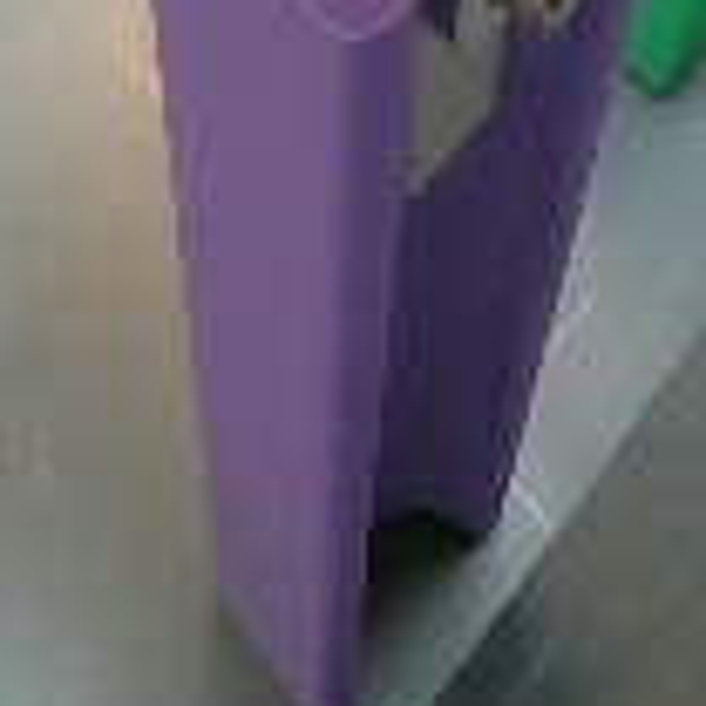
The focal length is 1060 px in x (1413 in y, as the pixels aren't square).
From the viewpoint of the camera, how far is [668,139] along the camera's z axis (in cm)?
29.5

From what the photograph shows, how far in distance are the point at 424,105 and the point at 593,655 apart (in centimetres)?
10.3

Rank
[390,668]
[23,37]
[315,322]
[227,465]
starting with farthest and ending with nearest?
1. [23,37]
2. [390,668]
3. [227,465]
4. [315,322]

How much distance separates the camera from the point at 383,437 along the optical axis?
23.4cm

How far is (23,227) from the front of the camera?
0.265 m

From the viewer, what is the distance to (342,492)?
17.6 centimetres

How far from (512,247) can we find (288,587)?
6.6cm

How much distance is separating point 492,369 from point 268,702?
0.231ft

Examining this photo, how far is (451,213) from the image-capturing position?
19.2cm

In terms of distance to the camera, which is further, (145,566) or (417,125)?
(145,566)

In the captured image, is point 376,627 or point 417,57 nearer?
point 417,57

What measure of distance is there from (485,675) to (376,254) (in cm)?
10.1

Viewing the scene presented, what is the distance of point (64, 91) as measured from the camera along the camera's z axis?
0.282 m

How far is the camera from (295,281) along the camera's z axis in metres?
0.145

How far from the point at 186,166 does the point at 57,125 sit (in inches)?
5.50

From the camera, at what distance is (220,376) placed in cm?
18.1

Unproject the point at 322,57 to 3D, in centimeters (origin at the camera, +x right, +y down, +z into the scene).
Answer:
(-0.3, -2.4, 11.5)

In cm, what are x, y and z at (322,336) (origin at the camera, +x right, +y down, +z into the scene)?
(-0.4, -0.2, 14.8)

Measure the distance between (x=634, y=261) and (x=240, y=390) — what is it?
13.8 centimetres

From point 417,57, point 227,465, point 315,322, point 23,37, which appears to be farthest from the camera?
point 23,37

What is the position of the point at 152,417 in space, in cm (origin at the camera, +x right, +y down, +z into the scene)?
(-4.7, 1.1, 24.8)

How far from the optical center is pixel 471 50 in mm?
139
